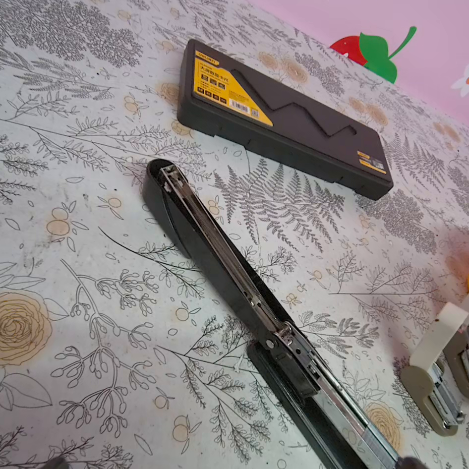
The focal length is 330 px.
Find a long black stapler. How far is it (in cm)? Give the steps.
Pixel: (357, 454)
Opposite edges: (253, 363), (300, 330)
Size in the image = sqrt((300 - 253)**2 + (363 - 330)**2) = 57 px
Real size ~ 3.9 cm
Depth = focal length * real size / size in the image = 330 * 3.9 / 57 = 22.6 cm
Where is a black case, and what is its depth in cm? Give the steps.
Pixel: (317, 141)
Opposite edges: (180, 78), (392, 183)
Size in the image = sqrt((392 - 180)**2 + (183 - 78)**2) = 237 px
Real size ~ 24.8 cm
Depth = focal length * real size / size in the image = 330 * 24.8 / 237 = 34.5 cm
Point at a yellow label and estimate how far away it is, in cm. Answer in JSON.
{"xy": [215, 83], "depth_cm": 30.6}
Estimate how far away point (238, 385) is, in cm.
22.3
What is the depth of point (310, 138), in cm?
34.1
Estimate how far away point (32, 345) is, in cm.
18.1
